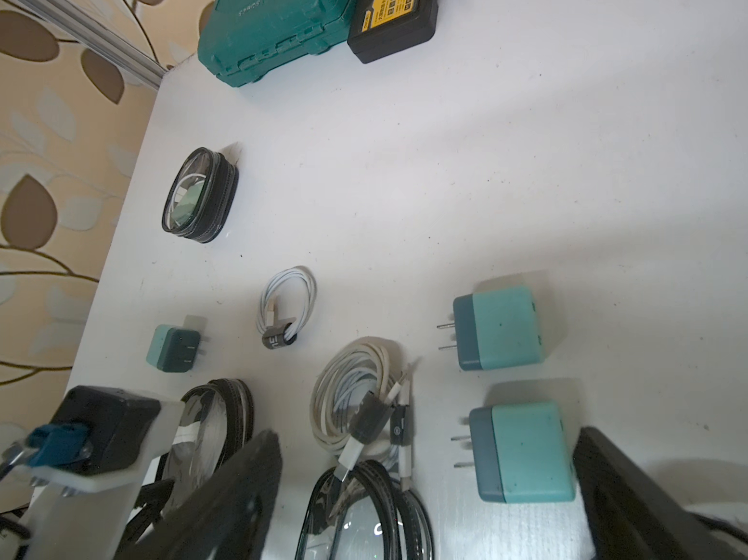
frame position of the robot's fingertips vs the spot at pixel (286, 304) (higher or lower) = lower
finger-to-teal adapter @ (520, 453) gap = 0.09 meters
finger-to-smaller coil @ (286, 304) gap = 0.25 meters
